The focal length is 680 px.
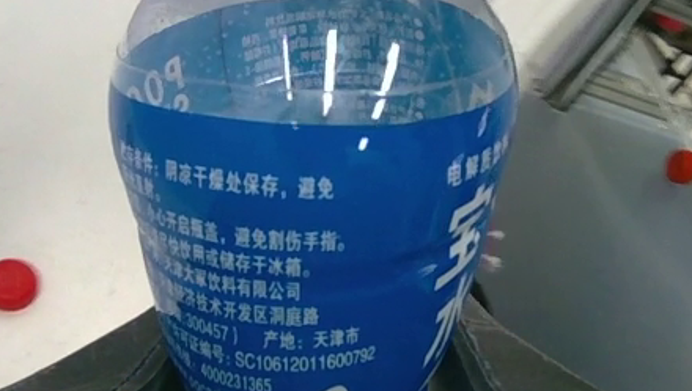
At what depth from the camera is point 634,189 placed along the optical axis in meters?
0.773

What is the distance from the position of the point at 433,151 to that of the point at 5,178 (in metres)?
0.461

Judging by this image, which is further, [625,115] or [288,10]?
[625,115]

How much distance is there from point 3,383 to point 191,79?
0.373 metres

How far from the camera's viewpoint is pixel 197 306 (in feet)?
0.265

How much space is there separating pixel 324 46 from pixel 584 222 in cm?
66.8

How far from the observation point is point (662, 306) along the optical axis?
65.3 cm

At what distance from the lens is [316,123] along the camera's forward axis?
70 mm

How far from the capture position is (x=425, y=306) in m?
0.086

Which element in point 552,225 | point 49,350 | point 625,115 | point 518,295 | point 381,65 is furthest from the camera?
point 625,115

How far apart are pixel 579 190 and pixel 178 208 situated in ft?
2.310

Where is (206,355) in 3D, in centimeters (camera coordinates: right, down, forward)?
(-1.7, 2.0, 8.4)

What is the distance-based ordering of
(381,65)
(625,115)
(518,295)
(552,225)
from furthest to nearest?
1. (625,115)
2. (552,225)
3. (518,295)
4. (381,65)

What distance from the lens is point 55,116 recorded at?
518mm

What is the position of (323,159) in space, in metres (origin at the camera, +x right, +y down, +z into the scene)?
(-0.002, -0.004, 0.071)

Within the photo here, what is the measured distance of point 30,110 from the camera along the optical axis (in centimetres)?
51.4

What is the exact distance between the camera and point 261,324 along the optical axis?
7.9 cm

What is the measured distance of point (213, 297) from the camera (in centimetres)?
7.9

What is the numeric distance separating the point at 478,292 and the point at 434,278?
49.9 centimetres

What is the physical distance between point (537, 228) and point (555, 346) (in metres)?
0.133

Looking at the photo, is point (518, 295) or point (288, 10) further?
point (518, 295)

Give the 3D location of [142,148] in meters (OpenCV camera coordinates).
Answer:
(-0.023, -0.005, 0.076)

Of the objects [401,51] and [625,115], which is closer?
[401,51]
